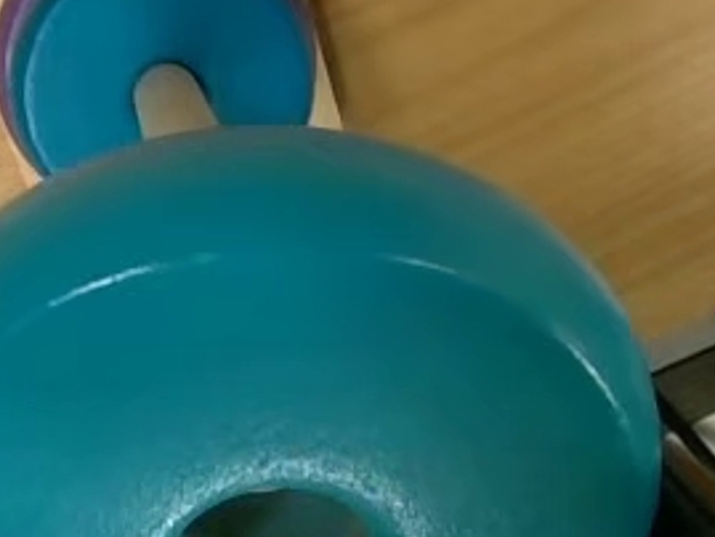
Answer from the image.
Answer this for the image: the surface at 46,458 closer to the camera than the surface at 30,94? yes
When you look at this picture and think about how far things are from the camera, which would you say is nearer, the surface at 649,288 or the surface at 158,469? the surface at 158,469
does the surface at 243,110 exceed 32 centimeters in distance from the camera no
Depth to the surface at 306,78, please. approximately 24.7 centimeters
